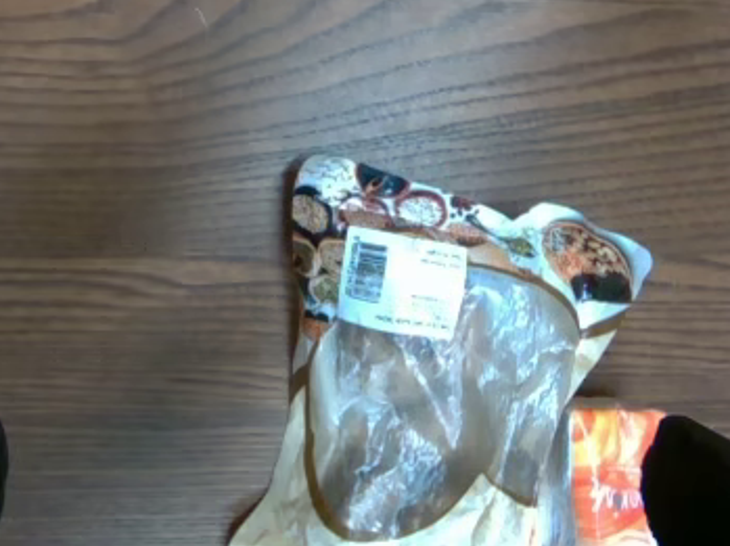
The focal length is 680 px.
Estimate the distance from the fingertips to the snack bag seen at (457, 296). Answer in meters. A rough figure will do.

approx 0.18 meters

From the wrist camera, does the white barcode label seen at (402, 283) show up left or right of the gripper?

Pretty sure it's right.

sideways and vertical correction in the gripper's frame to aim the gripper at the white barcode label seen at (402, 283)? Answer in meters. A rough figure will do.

Shift 0.03 meters to the right and 0.07 meters down.

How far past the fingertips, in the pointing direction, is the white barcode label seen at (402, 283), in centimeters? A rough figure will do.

It's 16 centimeters.

